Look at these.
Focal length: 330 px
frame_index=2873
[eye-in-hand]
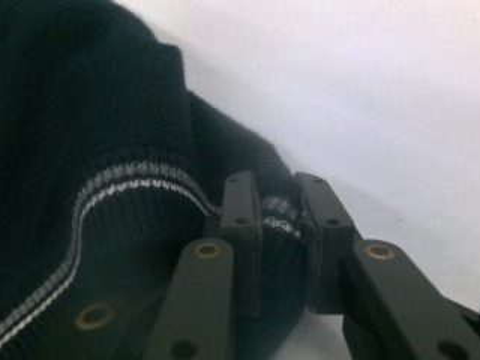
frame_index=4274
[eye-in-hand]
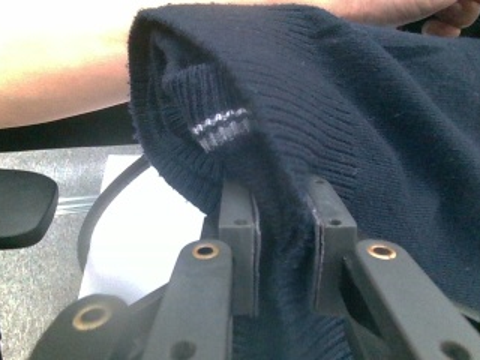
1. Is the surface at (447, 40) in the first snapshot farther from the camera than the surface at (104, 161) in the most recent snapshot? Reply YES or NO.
NO
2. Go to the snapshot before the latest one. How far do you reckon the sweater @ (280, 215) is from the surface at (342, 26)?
13.1 cm
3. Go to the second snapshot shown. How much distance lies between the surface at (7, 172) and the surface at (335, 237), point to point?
35.1 cm
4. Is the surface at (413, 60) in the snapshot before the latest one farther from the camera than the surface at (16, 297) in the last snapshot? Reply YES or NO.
NO
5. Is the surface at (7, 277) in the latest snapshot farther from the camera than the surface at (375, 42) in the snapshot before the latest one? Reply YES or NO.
YES
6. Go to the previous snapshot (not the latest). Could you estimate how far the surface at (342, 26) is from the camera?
17.2 cm
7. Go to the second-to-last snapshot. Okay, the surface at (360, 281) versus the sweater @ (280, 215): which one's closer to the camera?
The surface at (360, 281)
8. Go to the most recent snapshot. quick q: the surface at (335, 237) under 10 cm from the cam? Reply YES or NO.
YES
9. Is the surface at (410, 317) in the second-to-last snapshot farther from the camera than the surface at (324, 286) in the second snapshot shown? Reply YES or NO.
NO
